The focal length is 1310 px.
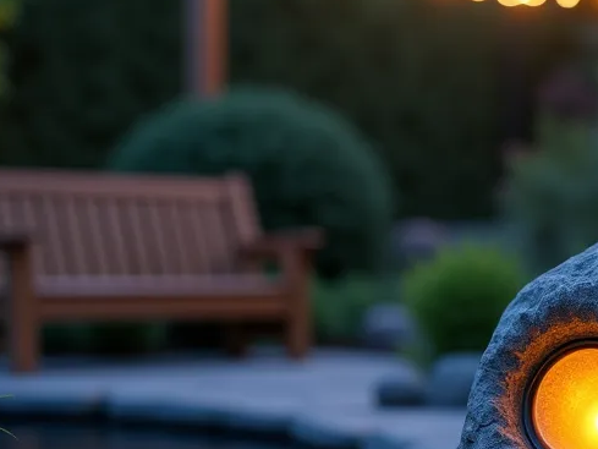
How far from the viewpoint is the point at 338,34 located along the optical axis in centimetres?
1239

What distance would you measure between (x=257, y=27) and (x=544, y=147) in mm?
4069

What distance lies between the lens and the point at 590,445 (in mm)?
2284

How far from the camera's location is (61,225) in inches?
294

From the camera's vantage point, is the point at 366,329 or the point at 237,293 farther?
the point at 366,329

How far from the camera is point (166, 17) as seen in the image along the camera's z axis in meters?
11.7

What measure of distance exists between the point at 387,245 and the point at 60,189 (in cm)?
277

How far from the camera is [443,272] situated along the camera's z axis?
5.48 m

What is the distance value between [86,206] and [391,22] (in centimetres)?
581

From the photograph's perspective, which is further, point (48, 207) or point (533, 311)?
point (48, 207)

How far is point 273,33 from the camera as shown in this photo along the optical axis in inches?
478

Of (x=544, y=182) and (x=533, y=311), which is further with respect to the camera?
(x=544, y=182)

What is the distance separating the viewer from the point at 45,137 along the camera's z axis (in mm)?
11243

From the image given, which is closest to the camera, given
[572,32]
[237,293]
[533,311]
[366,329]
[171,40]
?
[533,311]

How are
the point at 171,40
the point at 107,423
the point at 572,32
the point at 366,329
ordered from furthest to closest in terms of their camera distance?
the point at 572,32 → the point at 171,40 → the point at 366,329 → the point at 107,423

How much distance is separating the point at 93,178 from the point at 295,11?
5010 mm

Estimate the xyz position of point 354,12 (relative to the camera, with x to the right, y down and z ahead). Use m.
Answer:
(0.52, -1.98, 12.46)

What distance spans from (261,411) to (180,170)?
3946mm

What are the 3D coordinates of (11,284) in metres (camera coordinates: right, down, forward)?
(-1.36, 0.29, 6.33)

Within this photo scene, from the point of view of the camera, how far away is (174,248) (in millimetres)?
7735

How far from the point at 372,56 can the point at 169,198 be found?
5271mm

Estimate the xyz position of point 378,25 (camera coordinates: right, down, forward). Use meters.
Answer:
(0.76, -1.90, 12.66)

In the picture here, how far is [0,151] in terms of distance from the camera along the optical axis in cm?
1107
